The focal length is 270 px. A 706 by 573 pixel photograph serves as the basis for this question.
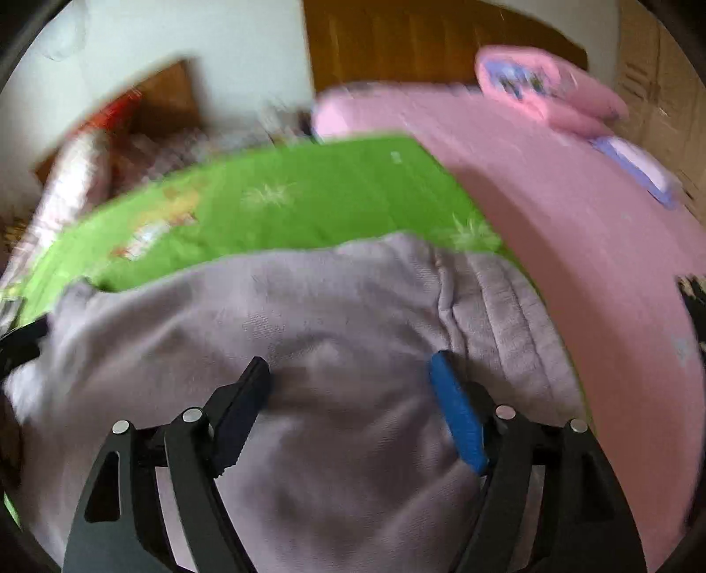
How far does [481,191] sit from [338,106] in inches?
25.24

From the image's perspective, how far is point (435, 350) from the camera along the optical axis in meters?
0.119

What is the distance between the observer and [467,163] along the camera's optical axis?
0.456 metres

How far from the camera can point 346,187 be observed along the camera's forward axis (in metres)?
0.254

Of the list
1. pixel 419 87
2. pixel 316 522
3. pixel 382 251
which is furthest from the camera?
pixel 419 87

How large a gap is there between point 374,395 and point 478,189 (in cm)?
41.1

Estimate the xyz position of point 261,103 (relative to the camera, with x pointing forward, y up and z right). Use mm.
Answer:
(1092, 969, -475)

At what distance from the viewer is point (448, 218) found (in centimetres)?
21.5

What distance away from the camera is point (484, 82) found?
87.6cm

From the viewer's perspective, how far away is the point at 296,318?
0.129 metres

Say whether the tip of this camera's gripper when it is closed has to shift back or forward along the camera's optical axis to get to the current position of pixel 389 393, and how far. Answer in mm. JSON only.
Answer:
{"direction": "back", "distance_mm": 22}

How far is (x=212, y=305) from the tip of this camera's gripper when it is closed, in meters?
0.090

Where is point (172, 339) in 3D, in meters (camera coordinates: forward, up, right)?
(0.130, -0.027, -0.104)

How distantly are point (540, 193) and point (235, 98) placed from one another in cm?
140.0

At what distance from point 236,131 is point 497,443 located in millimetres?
1376

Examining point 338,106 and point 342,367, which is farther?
point 338,106

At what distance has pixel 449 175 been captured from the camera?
0.263 meters

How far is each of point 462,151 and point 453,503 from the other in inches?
23.40

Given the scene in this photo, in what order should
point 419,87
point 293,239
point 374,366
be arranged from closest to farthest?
point 374,366, point 293,239, point 419,87

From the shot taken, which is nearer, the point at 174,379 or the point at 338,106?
the point at 174,379

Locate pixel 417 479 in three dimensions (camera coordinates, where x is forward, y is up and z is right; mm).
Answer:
(86, -72, 24)

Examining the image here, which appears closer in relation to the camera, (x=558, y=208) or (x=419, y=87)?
(x=558, y=208)

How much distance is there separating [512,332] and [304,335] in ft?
0.331

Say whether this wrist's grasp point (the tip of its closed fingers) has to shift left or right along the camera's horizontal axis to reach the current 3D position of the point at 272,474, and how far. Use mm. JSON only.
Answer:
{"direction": "left", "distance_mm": 34}

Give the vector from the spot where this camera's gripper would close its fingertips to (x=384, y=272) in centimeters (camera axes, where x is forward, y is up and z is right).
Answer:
(1.2, 4.7, 1.5)

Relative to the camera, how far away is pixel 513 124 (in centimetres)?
65.1

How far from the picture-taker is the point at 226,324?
0.440 feet
